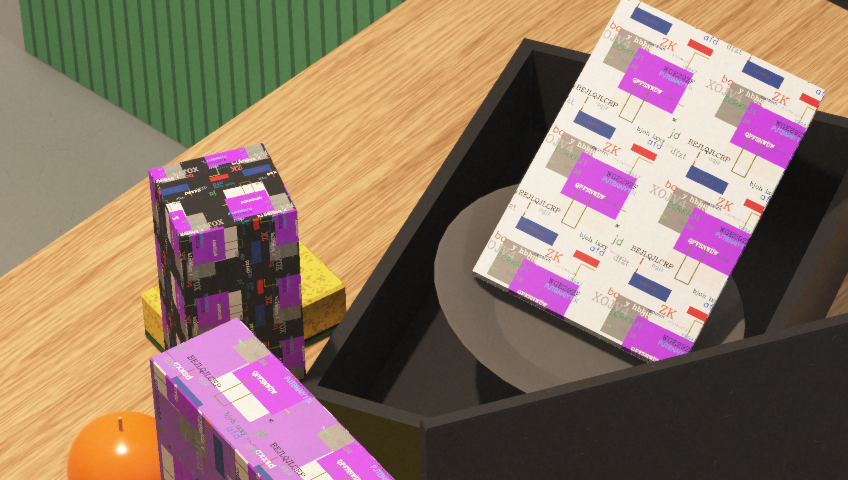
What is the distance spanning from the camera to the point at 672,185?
6.966ft

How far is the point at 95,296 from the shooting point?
222.9cm

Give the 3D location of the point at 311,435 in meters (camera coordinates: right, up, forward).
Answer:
(-0.058, -0.101, 1.729)

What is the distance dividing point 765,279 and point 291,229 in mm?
392

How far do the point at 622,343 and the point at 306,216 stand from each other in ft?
0.964

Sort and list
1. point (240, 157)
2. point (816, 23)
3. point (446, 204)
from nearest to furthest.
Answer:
point (240, 157) → point (446, 204) → point (816, 23)

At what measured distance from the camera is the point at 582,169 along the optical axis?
2128 millimetres

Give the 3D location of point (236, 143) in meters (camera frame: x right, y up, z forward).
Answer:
(-0.132, 0.068, 2.347)

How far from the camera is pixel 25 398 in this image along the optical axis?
215.7cm

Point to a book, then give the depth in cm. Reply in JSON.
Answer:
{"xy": [649, 183], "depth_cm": 212.4}

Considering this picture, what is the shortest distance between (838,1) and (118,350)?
164.0cm

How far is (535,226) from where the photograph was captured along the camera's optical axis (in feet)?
6.946

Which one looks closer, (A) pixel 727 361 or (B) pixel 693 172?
(A) pixel 727 361

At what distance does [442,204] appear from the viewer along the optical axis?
219.8 centimetres

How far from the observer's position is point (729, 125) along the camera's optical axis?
213.4 cm

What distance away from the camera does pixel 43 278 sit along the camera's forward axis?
2.244 meters

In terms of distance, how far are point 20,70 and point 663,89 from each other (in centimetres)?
158.3

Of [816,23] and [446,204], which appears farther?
[816,23]
